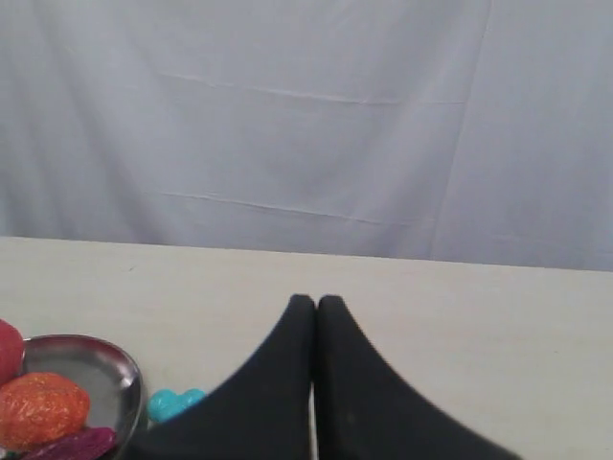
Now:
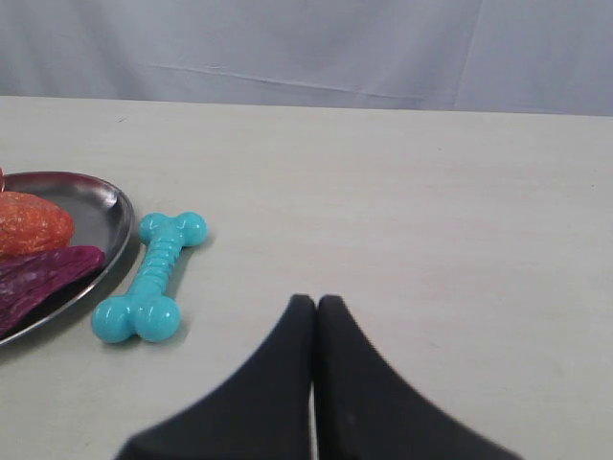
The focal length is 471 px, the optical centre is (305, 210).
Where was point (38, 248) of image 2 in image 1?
[59, 434]
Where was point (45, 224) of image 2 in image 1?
[67, 410]
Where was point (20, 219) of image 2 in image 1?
[46, 410]
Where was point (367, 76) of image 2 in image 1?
[356, 204]
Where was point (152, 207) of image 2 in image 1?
[160, 373]
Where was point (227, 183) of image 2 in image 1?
[228, 344]
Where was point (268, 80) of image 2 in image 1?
[265, 206]
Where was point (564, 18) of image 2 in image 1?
[530, 163]
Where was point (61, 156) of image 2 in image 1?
[76, 311]
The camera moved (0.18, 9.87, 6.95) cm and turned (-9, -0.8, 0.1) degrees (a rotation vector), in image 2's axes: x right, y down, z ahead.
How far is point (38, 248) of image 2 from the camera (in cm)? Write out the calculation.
Match in image 1: (59, 434)
Lens distortion: small
Corrected for the turn = (59, 434) rotated by (9, 0.8, -0.1) degrees = (82, 348)
Disparity in y = 348 - 248 = 100 px
Pixels from centre = 348 - 210 = 138 px
Depth = (focal length * move down - pixels from centre * move ahead) / disparity = (471 * 9.87 - 138 * 6.95) / 100 = (4648.77 - 959.1) / 100 = 3689.67 / 100 = 36.9 cm
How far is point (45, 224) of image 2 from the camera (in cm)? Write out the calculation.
Match in image 1: (67, 410)
Lens distortion: small
Corrected for the turn = (67, 410) rotated by (9, 0.8, -0.1) degrees = (87, 327)
Disparity in y = 327 - 224 = 103 px
Pixels from centre = 327 - 210 = 117 px
Depth = (focal length * move down - pixels from centre * move ahead) / disparity = (471 * 9.87 - 117 * 6.95) / 103 = (4648.77 - 813.15) / 103 = 3835.62 / 103 = 37.2 cm
